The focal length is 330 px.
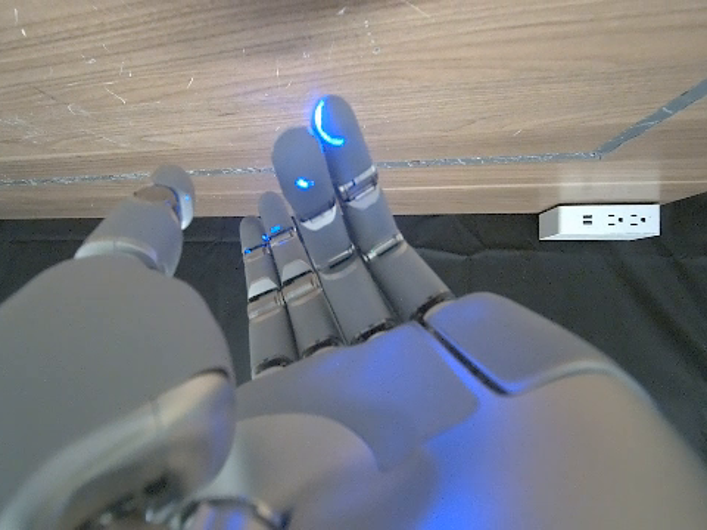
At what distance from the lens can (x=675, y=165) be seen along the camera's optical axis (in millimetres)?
406

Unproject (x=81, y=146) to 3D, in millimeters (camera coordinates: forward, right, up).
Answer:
(331, -299, 120)

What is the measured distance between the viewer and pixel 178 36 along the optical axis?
0.187 m

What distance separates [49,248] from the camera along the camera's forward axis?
0.715m

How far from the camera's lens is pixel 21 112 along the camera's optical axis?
0.262m

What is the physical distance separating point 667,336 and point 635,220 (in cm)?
18.5

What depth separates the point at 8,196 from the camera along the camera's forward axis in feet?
1.718

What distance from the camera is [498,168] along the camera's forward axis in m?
0.406

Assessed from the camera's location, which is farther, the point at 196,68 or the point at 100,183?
the point at 100,183

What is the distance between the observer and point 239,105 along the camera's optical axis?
0.859ft

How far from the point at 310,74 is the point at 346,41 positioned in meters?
0.039

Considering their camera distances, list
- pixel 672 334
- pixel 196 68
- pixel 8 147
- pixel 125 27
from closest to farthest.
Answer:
pixel 125 27 → pixel 196 68 → pixel 8 147 → pixel 672 334

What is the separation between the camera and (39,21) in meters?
0.171

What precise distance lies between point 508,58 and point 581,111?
0.346 feet

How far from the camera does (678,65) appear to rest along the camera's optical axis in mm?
234

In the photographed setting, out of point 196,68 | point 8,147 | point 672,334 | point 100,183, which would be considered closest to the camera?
point 196,68

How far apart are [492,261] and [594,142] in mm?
306

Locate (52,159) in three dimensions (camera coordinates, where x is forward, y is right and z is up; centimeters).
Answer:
(36.7, -37.2, 12.0)

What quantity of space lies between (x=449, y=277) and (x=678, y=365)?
357 mm

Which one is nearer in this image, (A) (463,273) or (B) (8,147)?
(B) (8,147)

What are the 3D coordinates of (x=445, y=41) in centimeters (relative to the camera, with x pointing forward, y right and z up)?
(20.3, 5.2, 12.0)

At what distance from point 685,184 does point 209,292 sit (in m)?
0.758

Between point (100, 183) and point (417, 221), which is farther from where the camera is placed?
point (417, 221)
